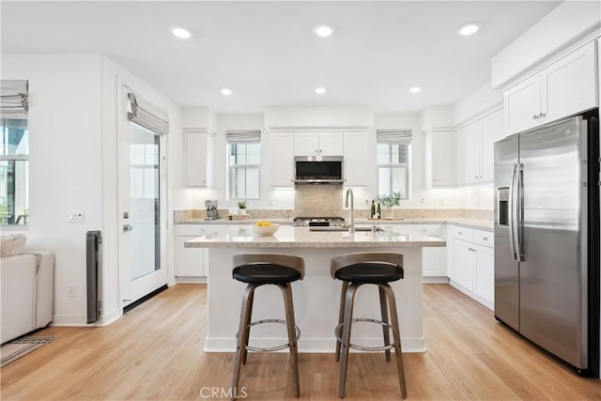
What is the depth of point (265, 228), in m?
2.588
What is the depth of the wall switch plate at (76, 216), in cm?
311.5
